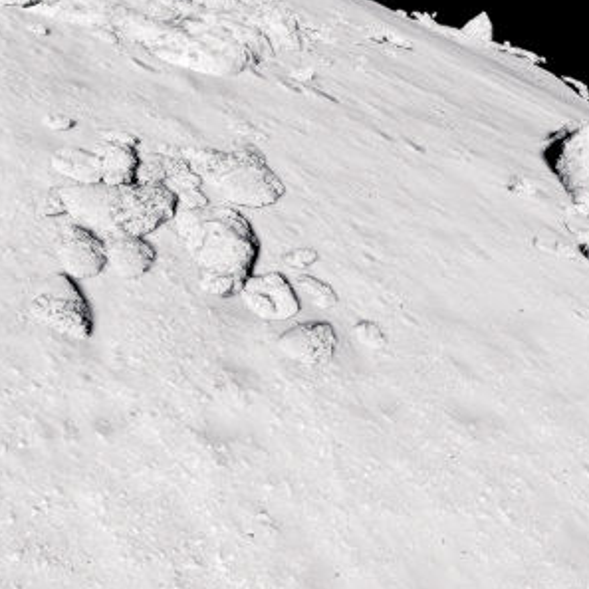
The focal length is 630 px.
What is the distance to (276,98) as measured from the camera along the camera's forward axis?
16911mm

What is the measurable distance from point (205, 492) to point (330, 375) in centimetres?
290

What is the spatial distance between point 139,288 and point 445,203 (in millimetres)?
9017

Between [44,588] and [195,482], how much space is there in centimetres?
196

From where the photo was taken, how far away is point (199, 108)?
1458cm

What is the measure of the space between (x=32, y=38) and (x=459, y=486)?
12.9 metres

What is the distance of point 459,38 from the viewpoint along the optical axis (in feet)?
201

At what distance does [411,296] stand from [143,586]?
7.24 m

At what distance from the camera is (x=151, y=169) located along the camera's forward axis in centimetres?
1158

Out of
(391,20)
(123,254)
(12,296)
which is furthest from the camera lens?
(391,20)

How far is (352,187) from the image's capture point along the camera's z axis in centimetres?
1457

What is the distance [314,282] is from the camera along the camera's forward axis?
1105cm

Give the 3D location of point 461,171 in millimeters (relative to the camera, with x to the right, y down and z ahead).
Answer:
(4607, -3536, 17860)

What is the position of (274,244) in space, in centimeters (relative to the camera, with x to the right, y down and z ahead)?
(-39, -98, 1169)

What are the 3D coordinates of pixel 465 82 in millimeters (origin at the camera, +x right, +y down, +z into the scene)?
(7334, -9287, 27080)

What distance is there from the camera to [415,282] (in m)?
12.7

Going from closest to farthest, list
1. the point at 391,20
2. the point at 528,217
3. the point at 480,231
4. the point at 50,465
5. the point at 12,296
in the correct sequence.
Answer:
the point at 50,465
the point at 12,296
the point at 480,231
the point at 528,217
the point at 391,20

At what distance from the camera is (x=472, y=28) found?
63.7 meters

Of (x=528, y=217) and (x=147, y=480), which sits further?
(x=528, y=217)

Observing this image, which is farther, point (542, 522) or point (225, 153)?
point (225, 153)

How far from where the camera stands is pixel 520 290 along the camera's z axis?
14.1 meters

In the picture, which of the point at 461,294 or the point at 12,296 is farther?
the point at 461,294

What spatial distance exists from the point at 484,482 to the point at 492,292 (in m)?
4.88
